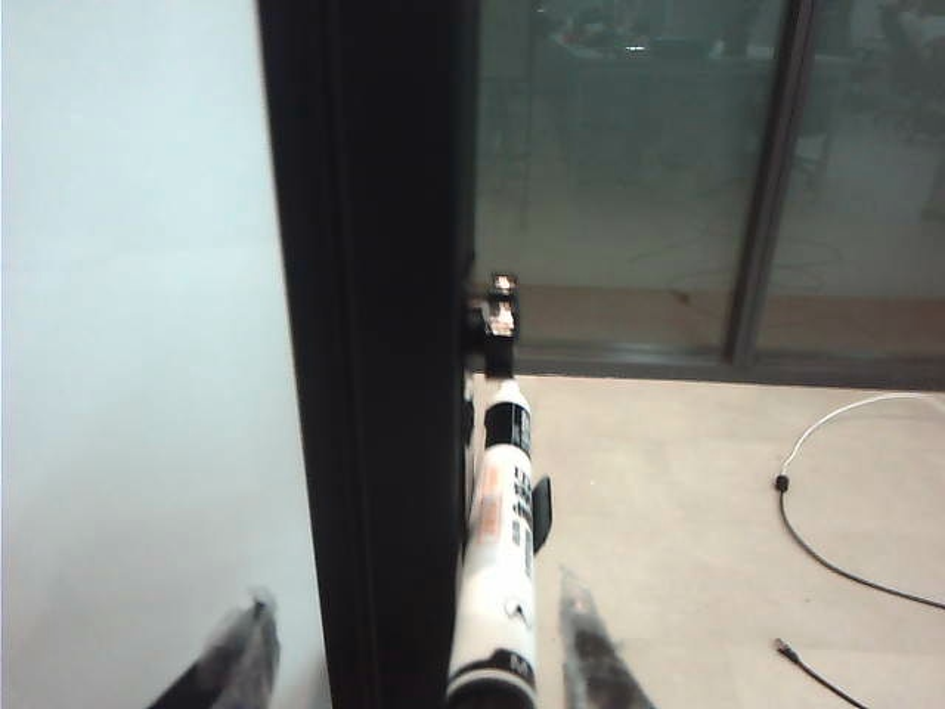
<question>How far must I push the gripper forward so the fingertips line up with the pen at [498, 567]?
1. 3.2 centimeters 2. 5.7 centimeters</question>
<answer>1.</answer>
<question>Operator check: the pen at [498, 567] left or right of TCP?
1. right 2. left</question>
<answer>1.</answer>
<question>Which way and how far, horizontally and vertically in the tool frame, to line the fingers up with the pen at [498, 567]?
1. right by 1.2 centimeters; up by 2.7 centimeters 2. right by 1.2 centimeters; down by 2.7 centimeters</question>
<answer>2.</answer>
